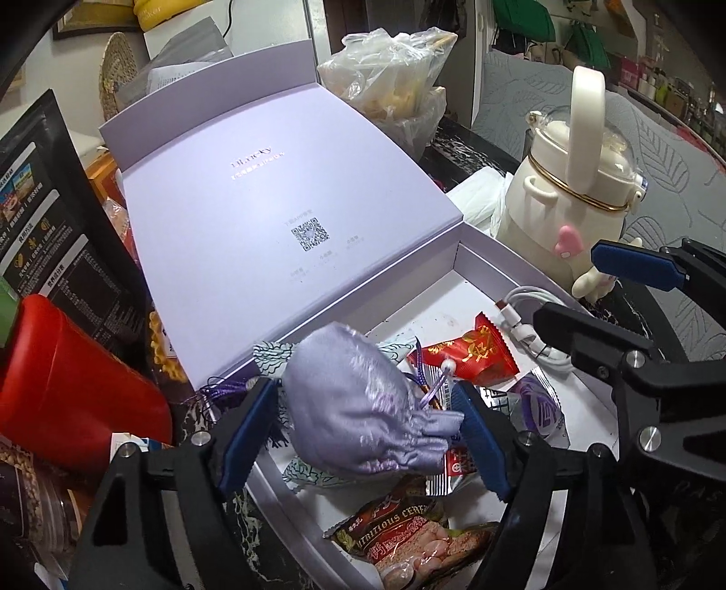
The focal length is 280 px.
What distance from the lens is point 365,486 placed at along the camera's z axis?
0.148 meters

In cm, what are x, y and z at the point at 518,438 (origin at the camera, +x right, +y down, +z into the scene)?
(4.8, 4.0, 6.9)

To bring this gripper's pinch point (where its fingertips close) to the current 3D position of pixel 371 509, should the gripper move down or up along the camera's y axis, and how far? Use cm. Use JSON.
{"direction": "down", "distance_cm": 7.5}

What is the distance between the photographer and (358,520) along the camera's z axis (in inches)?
4.81

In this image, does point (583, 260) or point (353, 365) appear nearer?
point (353, 365)

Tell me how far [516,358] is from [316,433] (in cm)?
16.6

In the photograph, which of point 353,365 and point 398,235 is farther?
point 398,235

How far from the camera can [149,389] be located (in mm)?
168

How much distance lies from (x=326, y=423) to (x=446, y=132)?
56.0cm

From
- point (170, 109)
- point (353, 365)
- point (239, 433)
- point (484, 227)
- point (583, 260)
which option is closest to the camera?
point (239, 433)

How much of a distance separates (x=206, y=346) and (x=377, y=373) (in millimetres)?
106

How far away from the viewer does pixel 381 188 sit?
192 millimetres

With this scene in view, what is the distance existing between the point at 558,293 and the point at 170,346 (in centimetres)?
28.6

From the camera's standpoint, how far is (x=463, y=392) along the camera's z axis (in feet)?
0.321

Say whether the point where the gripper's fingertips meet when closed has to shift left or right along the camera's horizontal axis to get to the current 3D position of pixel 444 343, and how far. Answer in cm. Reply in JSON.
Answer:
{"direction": "right", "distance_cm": 5.3}

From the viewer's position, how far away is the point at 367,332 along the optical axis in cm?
21.1

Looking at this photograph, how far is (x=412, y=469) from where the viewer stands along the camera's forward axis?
90 mm

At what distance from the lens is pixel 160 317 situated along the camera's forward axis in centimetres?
14.1

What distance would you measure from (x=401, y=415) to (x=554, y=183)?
6.15 inches

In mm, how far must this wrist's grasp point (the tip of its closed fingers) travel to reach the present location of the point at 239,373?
71

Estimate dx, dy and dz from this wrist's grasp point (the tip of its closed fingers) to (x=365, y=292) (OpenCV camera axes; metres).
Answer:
(0.003, -0.044, 0.047)

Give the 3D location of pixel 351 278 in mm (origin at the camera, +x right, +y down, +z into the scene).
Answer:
(-6, -17, 169)

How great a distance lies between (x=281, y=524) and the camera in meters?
0.100

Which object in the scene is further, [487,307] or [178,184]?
[487,307]

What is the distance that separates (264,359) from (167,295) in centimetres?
7.9

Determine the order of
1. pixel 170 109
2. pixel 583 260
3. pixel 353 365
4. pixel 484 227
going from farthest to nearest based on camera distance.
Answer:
pixel 484 227
pixel 170 109
pixel 583 260
pixel 353 365

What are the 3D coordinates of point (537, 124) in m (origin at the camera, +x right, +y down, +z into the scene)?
(0.115, -0.120, 0.125)
